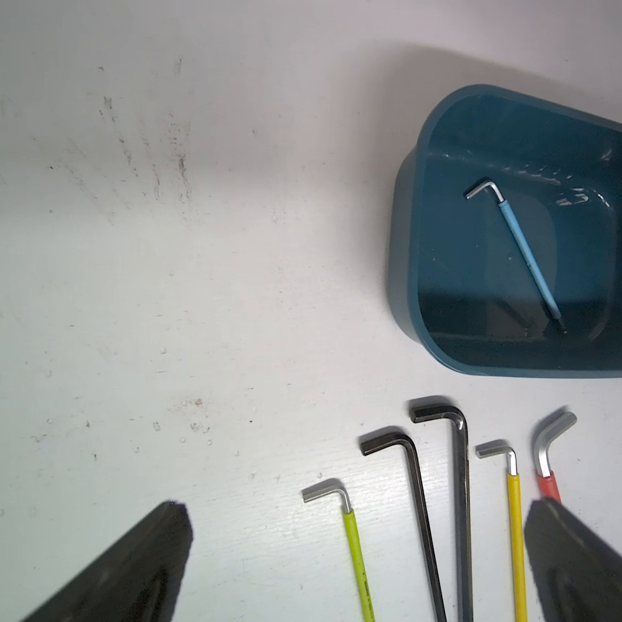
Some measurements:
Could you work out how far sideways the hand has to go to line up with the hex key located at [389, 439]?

Right by 0.021 m

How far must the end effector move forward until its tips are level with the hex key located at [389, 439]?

About 0.136 m

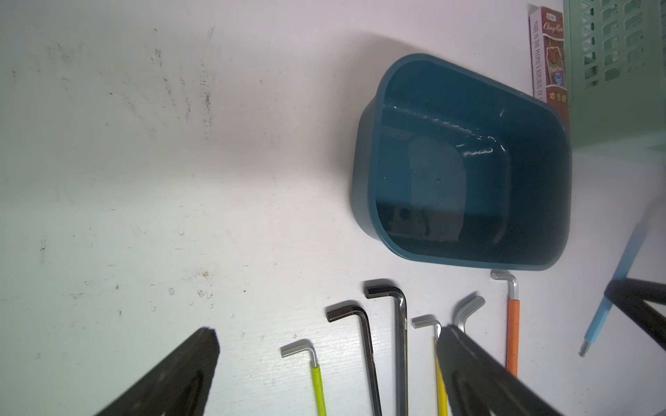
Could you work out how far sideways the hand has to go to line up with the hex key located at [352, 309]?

Right by 0.023 m

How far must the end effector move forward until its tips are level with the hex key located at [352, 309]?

About 0.101 m

